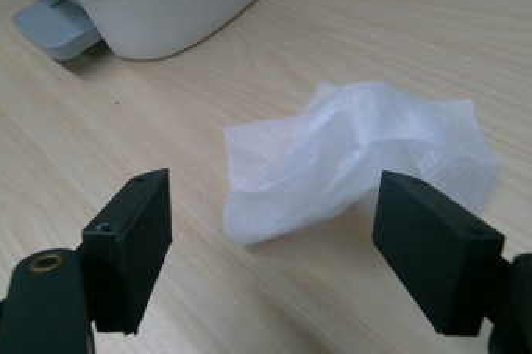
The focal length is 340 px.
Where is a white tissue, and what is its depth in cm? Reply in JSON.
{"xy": [309, 158], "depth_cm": 16.8}
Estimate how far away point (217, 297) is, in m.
0.15
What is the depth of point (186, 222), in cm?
17.2
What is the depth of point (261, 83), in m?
0.21
